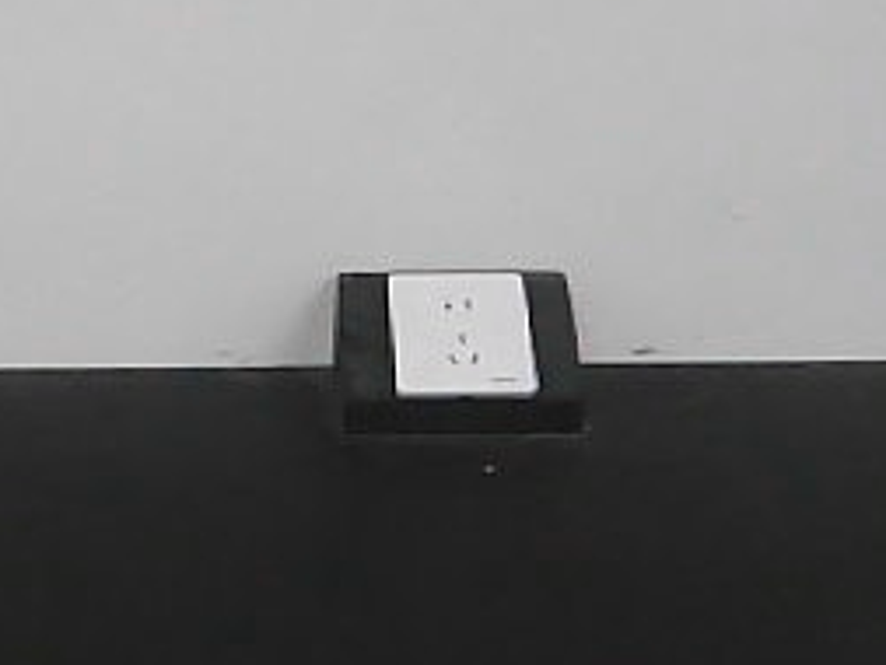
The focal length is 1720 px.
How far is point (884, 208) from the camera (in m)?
1.094
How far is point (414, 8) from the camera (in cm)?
102.8
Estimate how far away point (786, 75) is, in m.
1.053
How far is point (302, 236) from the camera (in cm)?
109.1
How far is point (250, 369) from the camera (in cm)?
112.0
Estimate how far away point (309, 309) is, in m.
1.110
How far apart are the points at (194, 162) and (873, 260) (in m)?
0.443
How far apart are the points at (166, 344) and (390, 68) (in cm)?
23.2
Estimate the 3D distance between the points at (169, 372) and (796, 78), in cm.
43.2
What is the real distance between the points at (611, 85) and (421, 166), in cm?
12.4
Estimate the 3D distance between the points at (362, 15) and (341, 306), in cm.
18.9
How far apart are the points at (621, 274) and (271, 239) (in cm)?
22.4
